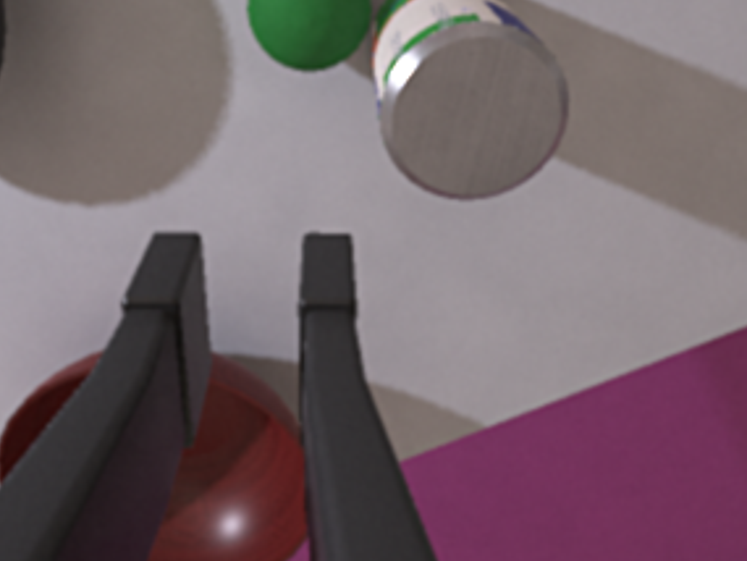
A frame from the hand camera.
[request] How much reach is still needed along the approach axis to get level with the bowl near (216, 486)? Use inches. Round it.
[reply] 10 inches
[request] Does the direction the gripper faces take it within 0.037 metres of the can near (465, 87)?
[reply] No
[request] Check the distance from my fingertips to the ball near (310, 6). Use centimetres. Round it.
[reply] 21 centimetres
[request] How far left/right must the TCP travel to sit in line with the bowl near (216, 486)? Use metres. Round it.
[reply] 0.07 metres to the left
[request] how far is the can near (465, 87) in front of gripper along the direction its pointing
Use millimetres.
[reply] 145 millimetres
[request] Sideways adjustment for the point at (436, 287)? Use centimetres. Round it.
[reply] 8 centimetres to the right
